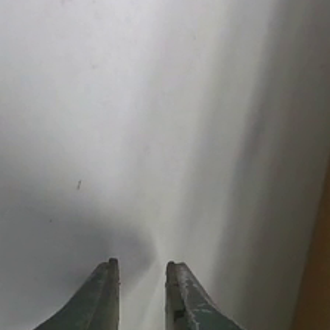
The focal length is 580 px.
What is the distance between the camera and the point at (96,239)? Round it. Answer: The point at (96,239) sits about 15 centimeters away.
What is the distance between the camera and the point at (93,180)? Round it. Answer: The point at (93,180) sits about 15 centimeters away.
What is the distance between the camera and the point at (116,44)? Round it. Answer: The point at (116,44) sits about 15 centimeters away.
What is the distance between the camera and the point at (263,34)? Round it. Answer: The point at (263,34) sits about 17 centimeters away.
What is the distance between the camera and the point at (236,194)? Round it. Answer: The point at (236,194) sits about 17 centimeters away.
